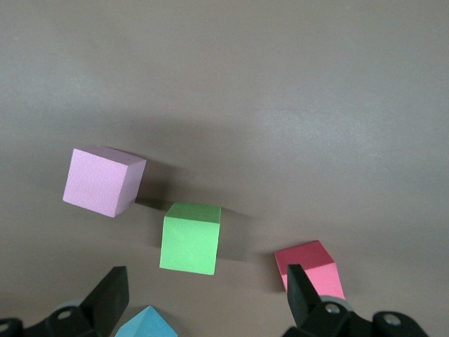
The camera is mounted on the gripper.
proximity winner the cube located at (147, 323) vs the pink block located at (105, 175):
pink block
